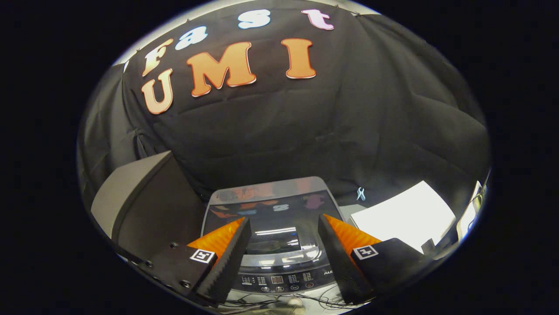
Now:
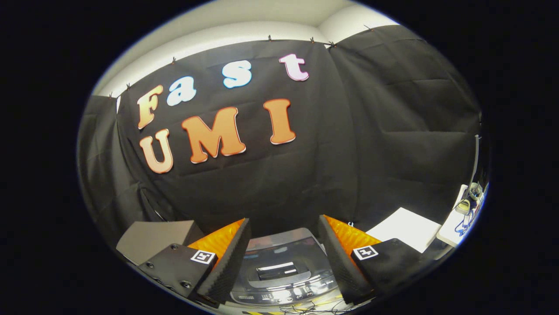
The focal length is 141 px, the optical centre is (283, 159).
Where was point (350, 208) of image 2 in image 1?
[365, 170]
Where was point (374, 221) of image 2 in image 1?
[388, 193]
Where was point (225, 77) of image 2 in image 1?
[241, 21]
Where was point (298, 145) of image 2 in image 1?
[317, 84]
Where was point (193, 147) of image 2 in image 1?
[196, 80]
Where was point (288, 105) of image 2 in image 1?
[310, 45]
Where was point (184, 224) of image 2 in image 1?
[160, 156]
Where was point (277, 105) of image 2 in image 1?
[297, 43]
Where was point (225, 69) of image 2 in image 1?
[241, 16]
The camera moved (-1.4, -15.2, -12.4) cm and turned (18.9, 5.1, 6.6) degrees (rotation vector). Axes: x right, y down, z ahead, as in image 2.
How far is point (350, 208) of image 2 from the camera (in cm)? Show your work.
Same point in image 1: (365, 170)
Lens distortion: too large to triangulate
Depth by eye ≈ 108.3 cm
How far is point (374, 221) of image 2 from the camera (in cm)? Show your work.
Same point in image 1: (388, 193)
Lens distortion: too large to triangulate
Depth by eye ≈ 97.3 cm
